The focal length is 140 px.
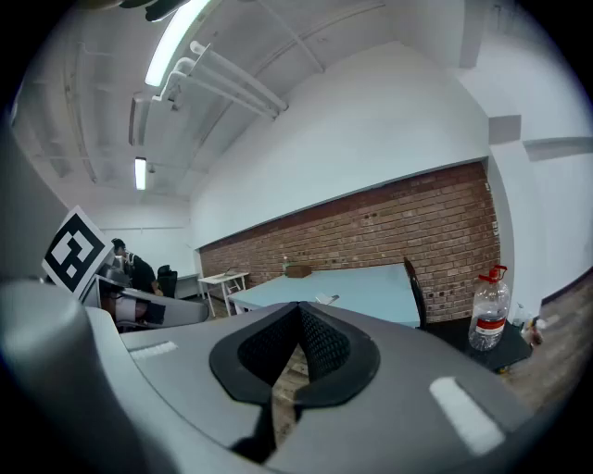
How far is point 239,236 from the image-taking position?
7.217 feet

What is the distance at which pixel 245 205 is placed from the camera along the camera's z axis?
6.096 feet

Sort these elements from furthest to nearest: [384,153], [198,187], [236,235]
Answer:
[198,187] > [236,235] > [384,153]

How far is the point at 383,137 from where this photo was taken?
2.862 ft

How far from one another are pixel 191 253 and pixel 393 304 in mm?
4662

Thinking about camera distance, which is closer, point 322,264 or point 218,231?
point 322,264

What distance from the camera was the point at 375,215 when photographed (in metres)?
1.08

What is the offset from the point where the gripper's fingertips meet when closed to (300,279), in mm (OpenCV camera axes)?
(23, 348, 1097)

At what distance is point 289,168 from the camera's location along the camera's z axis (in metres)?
1.40

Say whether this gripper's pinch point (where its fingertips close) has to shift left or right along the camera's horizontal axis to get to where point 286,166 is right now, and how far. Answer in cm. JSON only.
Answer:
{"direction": "left", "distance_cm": 12.3}

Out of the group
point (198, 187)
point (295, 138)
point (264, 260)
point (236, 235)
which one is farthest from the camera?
point (198, 187)

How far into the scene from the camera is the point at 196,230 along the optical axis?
10.513ft

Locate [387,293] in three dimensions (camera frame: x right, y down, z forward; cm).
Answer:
(42.2, 28.5, 56.8)

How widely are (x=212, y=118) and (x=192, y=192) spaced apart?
2.72 metres

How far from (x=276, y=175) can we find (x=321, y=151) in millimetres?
579

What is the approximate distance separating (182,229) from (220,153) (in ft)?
8.56

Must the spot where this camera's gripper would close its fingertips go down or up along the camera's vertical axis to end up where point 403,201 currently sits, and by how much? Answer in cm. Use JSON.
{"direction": "up", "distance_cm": 31.3}

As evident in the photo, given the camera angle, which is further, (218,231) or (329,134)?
(218,231)

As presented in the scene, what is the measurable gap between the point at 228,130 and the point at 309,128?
155.5 cm

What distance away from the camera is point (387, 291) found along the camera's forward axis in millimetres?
596

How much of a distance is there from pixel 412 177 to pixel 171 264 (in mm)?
5086

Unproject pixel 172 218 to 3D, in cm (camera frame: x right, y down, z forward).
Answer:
(-367.2, -44.0, 324.1)

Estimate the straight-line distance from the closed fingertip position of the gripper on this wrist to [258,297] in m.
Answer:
0.92

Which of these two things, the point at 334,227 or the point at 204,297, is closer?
the point at 334,227

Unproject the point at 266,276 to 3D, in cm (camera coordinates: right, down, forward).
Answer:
(-44.9, 58.8, 186.0)

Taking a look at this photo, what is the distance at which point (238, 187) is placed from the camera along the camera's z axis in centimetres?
195.5

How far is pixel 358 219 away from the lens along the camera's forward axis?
3.825ft
